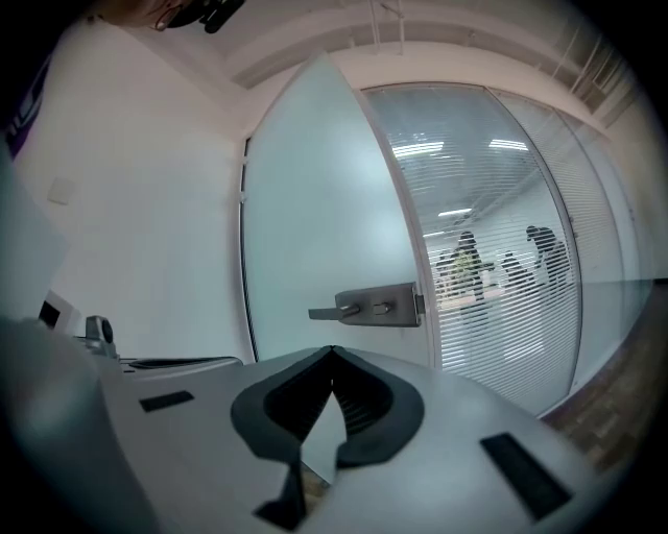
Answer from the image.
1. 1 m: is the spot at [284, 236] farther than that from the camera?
Nope
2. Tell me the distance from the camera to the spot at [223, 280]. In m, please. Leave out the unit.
0.762
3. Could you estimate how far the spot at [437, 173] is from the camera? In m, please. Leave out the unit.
0.585
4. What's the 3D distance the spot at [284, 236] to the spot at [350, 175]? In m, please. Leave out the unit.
0.401
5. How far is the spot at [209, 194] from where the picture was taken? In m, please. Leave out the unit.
0.710
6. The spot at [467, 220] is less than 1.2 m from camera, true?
Yep
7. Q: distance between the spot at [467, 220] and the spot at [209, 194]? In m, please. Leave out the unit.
1.306
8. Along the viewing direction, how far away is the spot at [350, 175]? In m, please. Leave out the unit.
0.611
